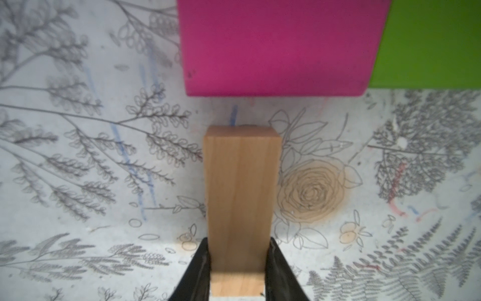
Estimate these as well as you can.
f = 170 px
[request] Tell me the sideways distance I'd have to cover to line up with the green block at (430, 48).
a. left by 62 millimetres
b. right by 62 millimetres
[reply] b
[request] Need depth of the green block at (430, 48) from the camera.
a. 55 millimetres
b. 97 millimetres
[reply] a
